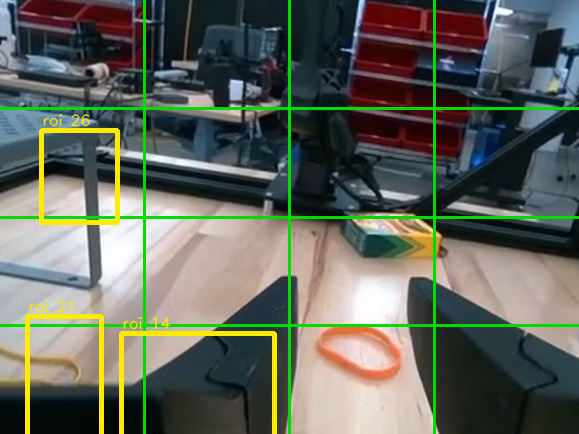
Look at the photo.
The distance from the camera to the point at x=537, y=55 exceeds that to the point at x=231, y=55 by 1.11 m.
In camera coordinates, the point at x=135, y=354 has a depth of 0.31 m.
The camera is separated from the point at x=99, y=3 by 4.33 m.
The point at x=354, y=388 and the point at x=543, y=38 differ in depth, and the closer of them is the point at x=354, y=388.
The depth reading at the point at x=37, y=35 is 4.04 m.
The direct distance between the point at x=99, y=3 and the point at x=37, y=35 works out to 0.66 m.
